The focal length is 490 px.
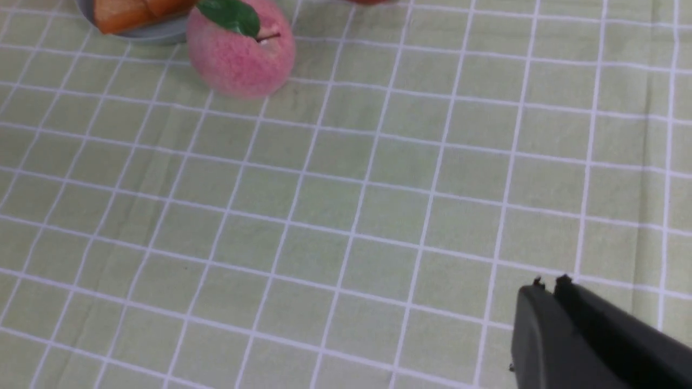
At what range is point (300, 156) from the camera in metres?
0.369

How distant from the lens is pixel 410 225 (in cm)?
33.4

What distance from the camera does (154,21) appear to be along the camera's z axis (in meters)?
0.418

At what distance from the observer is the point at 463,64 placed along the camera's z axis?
37.1 cm

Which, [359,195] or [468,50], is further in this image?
[468,50]

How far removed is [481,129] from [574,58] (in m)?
0.087

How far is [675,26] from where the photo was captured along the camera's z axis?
349 millimetres

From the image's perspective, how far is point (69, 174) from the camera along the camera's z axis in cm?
40.3

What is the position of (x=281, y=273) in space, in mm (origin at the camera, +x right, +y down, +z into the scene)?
(-52, 49, 339)

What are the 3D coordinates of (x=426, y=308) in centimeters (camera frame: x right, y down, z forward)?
(4.5, 6.7, 31.2)

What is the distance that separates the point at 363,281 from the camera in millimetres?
326

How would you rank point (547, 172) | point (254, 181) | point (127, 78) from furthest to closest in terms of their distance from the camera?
point (127, 78), point (254, 181), point (547, 172)

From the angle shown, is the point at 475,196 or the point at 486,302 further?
the point at 475,196

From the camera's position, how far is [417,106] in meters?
0.366

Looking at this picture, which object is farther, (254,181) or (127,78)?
(127,78)

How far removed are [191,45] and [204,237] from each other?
137 mm

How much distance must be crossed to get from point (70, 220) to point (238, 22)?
0.206 metres

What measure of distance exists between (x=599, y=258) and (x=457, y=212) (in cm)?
9.0

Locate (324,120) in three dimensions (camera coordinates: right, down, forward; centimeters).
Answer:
(-2.5, -6.4, 37.7)

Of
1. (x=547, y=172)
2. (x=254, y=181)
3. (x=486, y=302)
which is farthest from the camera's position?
(x=254, y=181)

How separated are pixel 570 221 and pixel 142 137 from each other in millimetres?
329

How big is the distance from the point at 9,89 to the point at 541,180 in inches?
18.47

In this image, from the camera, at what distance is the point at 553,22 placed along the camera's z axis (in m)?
0.369
